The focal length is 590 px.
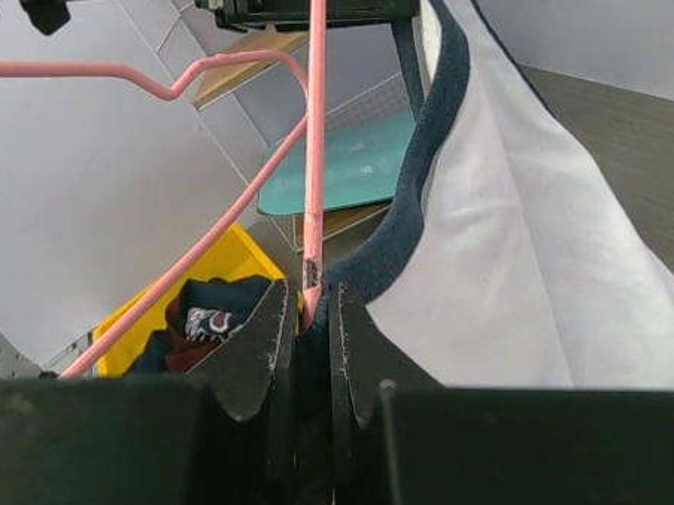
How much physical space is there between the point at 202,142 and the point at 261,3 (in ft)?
2.101

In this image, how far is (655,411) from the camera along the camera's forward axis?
0.112ft

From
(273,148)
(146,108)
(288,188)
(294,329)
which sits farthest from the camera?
(273,148)

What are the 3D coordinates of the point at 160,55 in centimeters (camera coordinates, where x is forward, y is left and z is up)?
(79.8, 24.7, 27.5)

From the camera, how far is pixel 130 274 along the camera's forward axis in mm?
918

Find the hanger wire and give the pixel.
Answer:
(313, 270)

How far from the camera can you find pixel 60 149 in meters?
0.803

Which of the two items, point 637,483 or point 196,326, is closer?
point 637,483

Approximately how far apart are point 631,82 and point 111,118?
68.4 cm

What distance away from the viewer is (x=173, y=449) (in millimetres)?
38

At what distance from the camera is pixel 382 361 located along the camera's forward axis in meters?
0.093

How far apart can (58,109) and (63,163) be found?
0.076m

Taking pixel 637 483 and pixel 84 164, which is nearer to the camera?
pixel 637 483

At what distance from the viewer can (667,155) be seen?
59.0cm

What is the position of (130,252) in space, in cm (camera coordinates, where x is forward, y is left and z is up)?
(90.2, 32.1, 0.0)

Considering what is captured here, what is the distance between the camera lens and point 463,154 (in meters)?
0.220

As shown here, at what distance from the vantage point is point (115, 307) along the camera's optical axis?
0.933 metres

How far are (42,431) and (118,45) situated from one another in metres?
0.843
